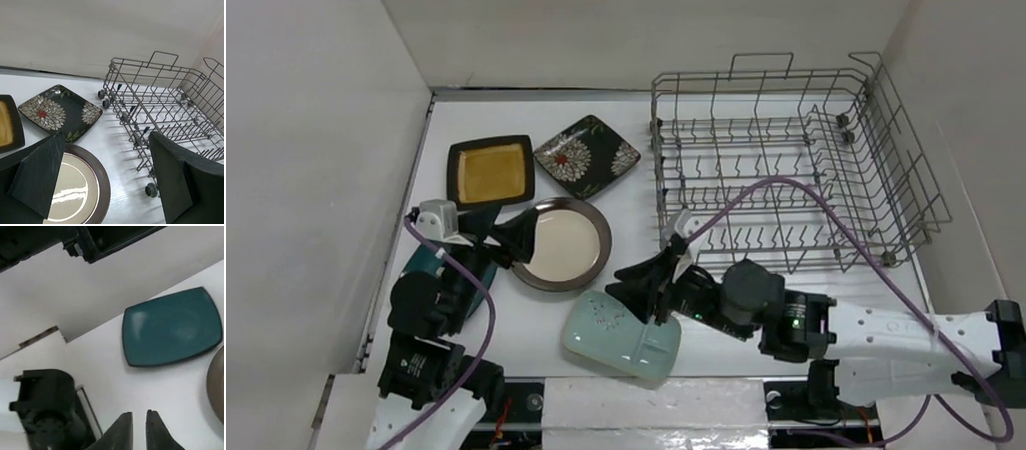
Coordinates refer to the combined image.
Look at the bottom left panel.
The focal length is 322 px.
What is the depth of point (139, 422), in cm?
50.8
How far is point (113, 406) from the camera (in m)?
0.543
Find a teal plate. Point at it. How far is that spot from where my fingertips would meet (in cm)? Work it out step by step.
Where the fingertips would meet: at (139, 419), depth ≈ 14.9 cm
Teal plate: at (173, 326), depth ≈ 60.3 cm
Ahead = object depth − fingertip depth = 60.3 − 14.9 = 45.4 cm
Right of the fingertips ≈ 4.7 cm
Down from the fingertips ≈ -11.4 cm
Distance = √(ahead² + right² + down²) = √(45.4² + 4.7² + (-11.4)²) = 47.0 cm
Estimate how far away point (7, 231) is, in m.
0.244
